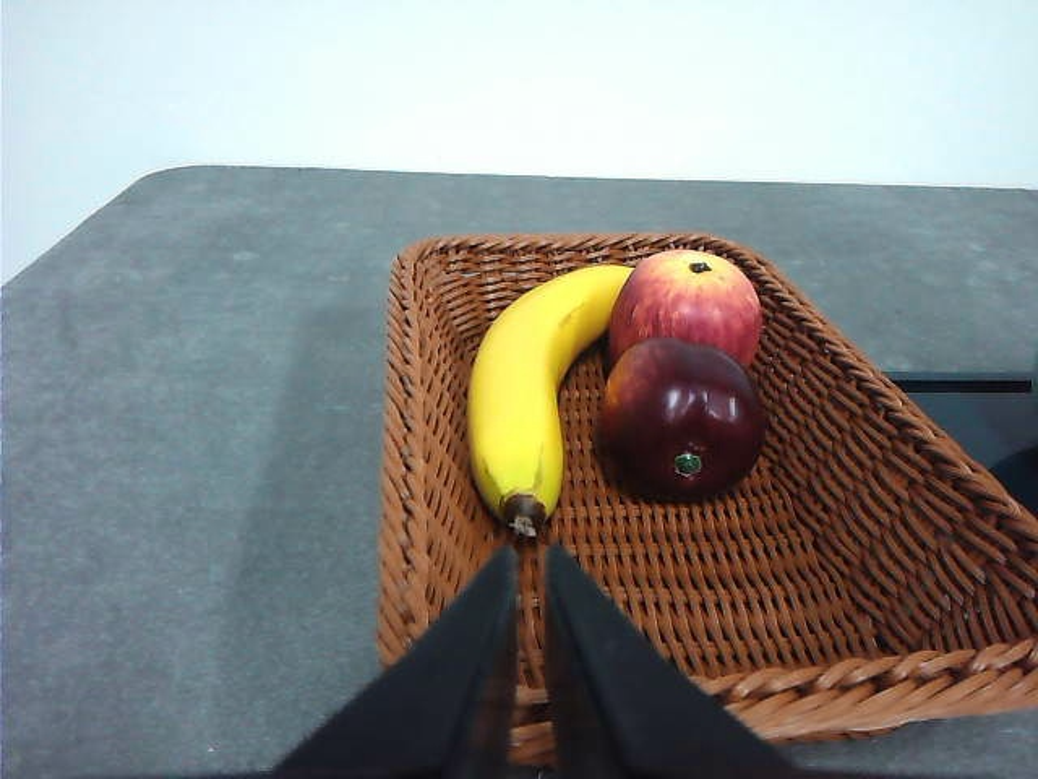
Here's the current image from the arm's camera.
1. What width must the gripper clear to close on the dark purple round fruit? Answer in centimeters.
6.3
2. At what distance from the camera does the dark purple round fruit appear? Answer in centimeters.
27.5
3. Who is nearer to the camera, the wicker basket or the banana?
wicker basket
